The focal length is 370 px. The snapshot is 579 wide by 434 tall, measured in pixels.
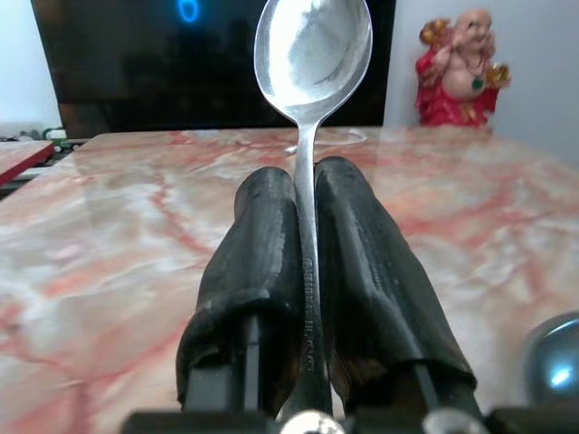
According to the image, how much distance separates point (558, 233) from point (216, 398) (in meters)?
0.454

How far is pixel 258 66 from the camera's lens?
0.130m

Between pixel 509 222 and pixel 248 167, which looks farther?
pixel 248 167

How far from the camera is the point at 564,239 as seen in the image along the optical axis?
1.269ft

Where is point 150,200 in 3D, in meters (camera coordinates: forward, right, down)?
(0.483, -0.179, -0.017)

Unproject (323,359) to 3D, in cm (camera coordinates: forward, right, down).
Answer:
(7.4, 0.7, 3.0)

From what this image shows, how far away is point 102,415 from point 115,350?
0.163ft

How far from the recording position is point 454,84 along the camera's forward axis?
1.280 meters

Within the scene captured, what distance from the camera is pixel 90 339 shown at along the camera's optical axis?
25.8cm

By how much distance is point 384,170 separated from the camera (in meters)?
0.592

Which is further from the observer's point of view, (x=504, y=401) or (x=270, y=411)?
(x=504, y=401)

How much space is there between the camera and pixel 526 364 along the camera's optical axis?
19.6cm

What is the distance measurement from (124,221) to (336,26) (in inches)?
14.62

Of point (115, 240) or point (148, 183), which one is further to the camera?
point (148, 183)

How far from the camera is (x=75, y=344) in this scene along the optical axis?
0.254 meters

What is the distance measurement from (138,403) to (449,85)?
1.377 m

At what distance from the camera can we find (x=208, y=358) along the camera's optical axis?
0.069 m

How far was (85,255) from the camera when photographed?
358 mm

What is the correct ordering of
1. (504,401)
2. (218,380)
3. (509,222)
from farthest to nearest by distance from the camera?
(509,222)
(504,401)
(218,380)

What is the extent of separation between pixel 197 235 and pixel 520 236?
0.346 meters

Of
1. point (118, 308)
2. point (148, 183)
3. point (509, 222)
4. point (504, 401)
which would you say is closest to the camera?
point (504, 401)

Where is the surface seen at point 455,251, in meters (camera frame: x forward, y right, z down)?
(0.362, 0.166, 0.038)

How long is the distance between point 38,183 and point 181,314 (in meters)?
0.403
